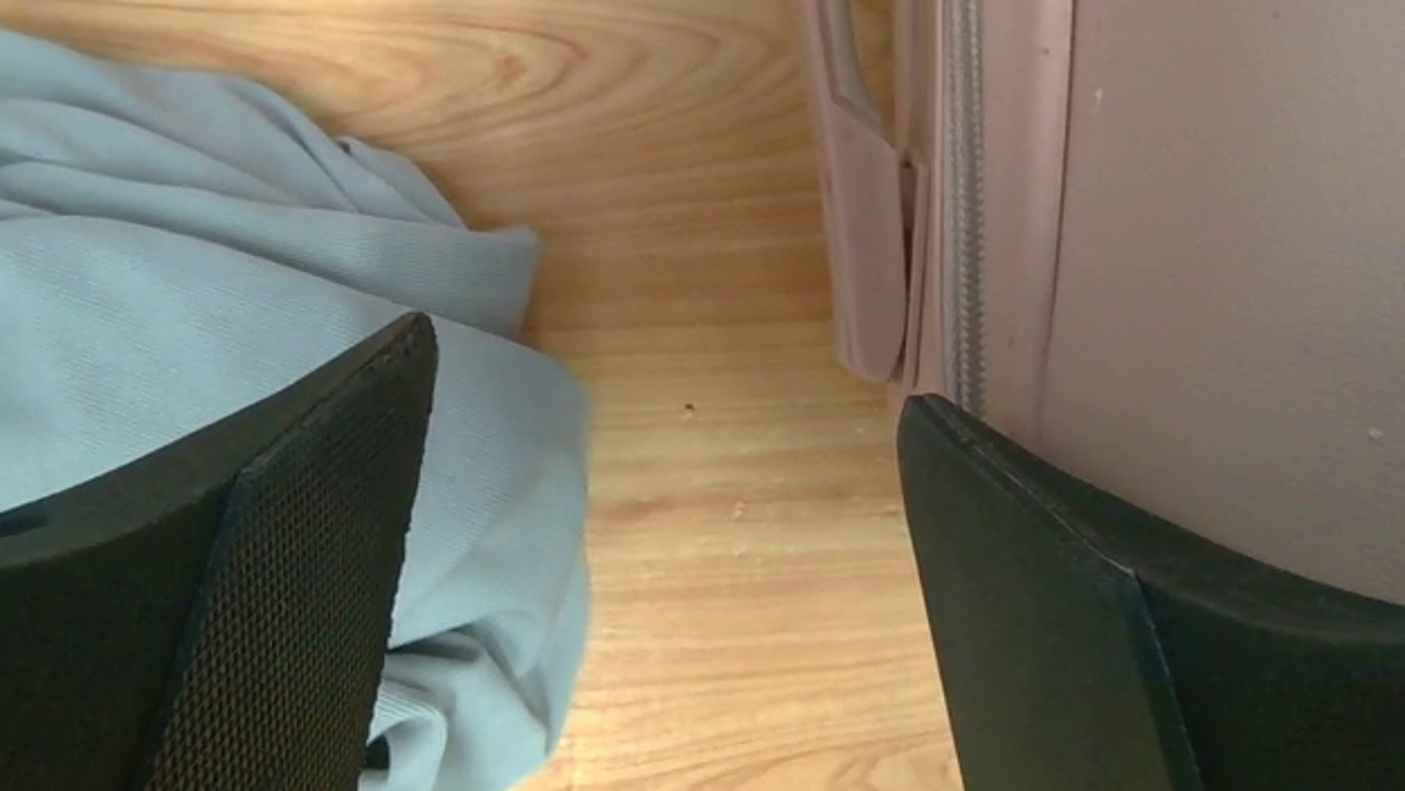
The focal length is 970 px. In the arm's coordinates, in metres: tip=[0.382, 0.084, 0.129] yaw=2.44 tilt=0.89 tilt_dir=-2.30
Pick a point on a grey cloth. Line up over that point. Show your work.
Grey cloth: pixel (102, 241)
Spot straight below the gripper: (660, 354)
Offset right in the image ≈ -0.109 m
Offset up in the image ≈ 0.025 m
Image right, in the arm's axes = (cos(yaw), sin(yaw)) = (cos(2.44), sin(2.44)) = (-0.764, 0.645)
Image up, in the arm's axes = (-sin(yaw), cos(yaw)) = (-0.645, -0.764)
Move = offset right · image right + offset up · image up = -0.109 · (-0.764, 0.645) + 0.025 · (-0.645, -0.764) = (0.067, -0.089) m
Goal = tip + move = (0.382, 0.084) + (0.067, -0.089) = (0.449, -0.005) m
Length of the move = √(0.067² + (-0.089)²) = 0.111 m
Lined up already (within 0.02 m)? 0.111 ≥ 0.02, so no
